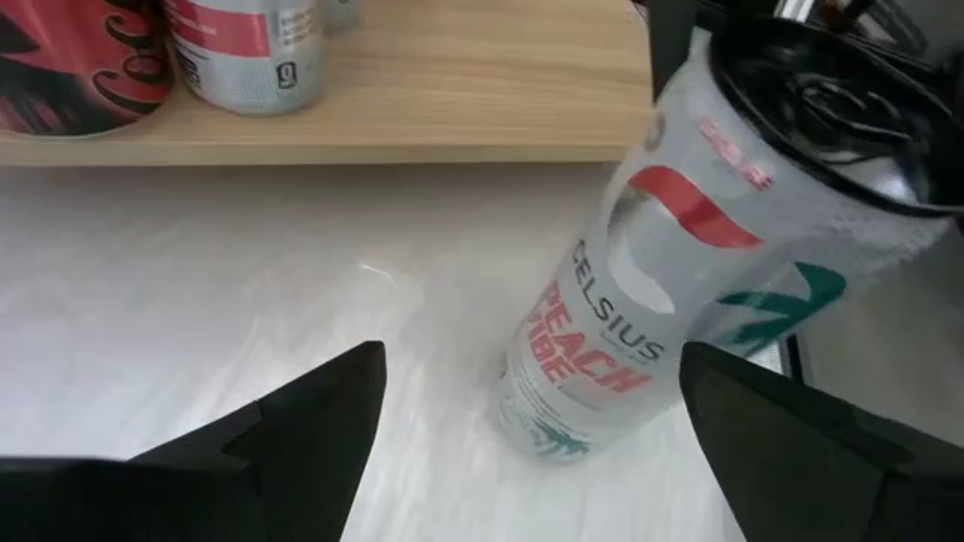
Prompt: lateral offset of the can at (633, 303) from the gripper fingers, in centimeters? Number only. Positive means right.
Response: +2.6

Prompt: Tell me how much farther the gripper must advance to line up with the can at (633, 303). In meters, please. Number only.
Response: 0.015

